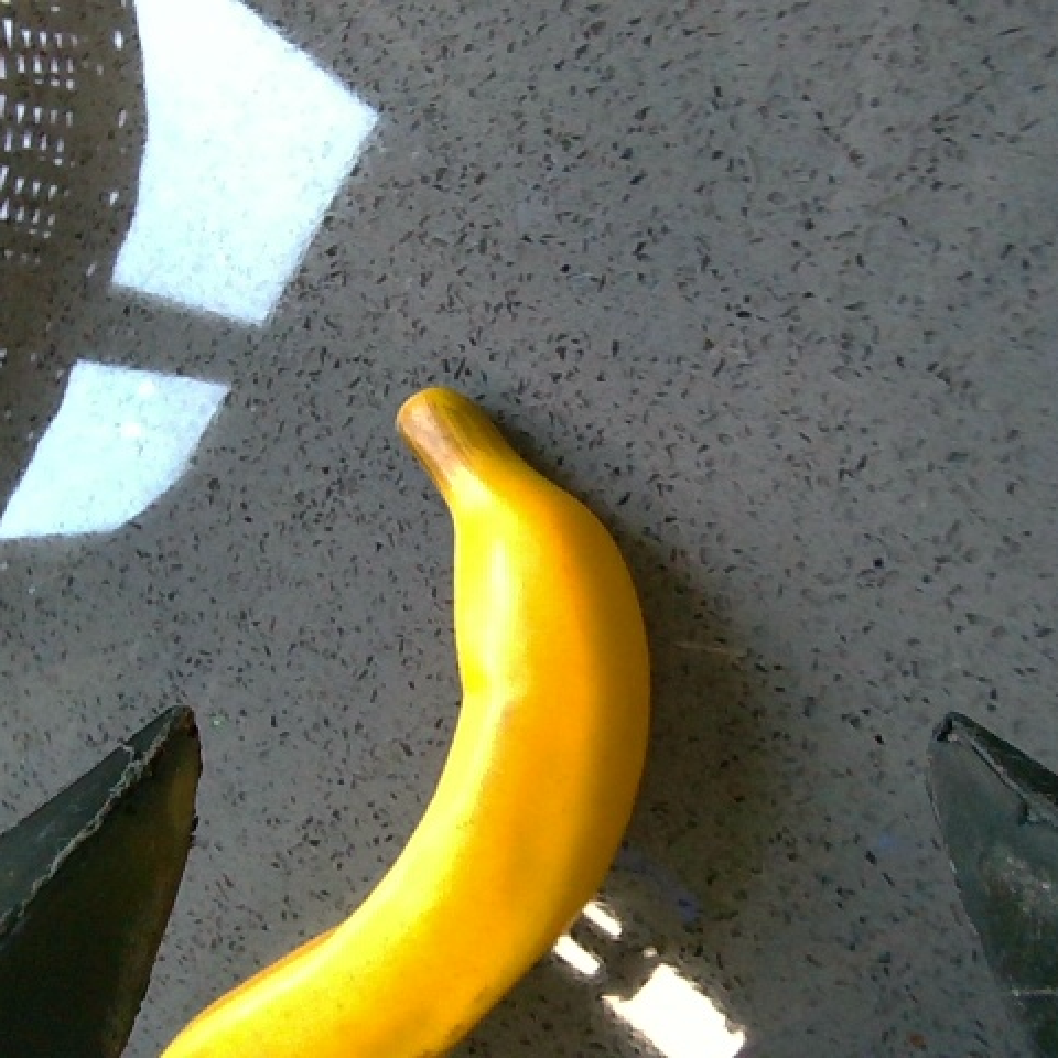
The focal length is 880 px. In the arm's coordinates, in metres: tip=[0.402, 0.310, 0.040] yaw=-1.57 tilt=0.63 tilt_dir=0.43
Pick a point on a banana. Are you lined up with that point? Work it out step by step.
Banana: at (514, 843)
Where the gripper would land, going straight down: (632, 677)
Gap right in the image ≈ -0.020 m
Gap up in the image ≈ -0.030 m
Image right, in the arm's axes = (cos(yaw), sin(yaw)) = (cos(-1.57), sin(-1.57)) = (0.001, -1.000)
Image up, in the arm's axes = (-sin(yaw), cos(yaw)) = (1.000, 0.001)
Move = gap right * image right + gap up * image up = -0.020 * (0.001, -1.000) + (-0.030) * (1.000, 0.001) = (-0.030, 0.020) m
Target = tip + move = (0.402, 0.310) + (-0.030, 0.020) = (0.372, 0.330) m
Length of the move = sqrt((-0.030)^2 + 0.020^2) = 0.036 m
Lined up (within 0.02 m)? 0.036 >= 0.02, so no
